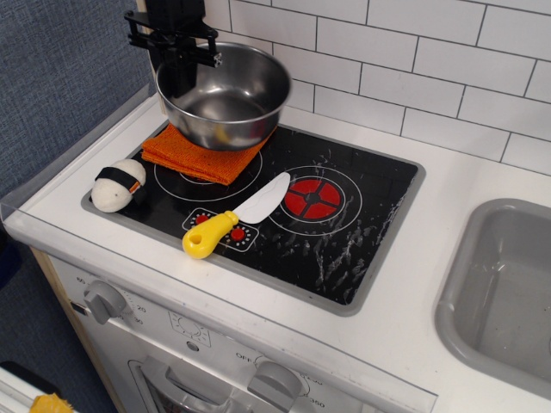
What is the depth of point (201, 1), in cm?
46.4
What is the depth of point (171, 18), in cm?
44.1
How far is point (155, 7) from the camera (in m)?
0.44
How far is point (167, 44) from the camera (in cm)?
46.9
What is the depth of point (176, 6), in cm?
44.1
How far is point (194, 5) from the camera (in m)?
0.46
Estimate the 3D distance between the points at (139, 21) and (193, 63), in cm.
5.8
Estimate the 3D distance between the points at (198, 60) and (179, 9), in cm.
4.4
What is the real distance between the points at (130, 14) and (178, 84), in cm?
7.8
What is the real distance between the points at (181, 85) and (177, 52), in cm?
3.4
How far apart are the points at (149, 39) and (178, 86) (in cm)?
4.8
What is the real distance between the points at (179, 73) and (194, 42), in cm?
3.0
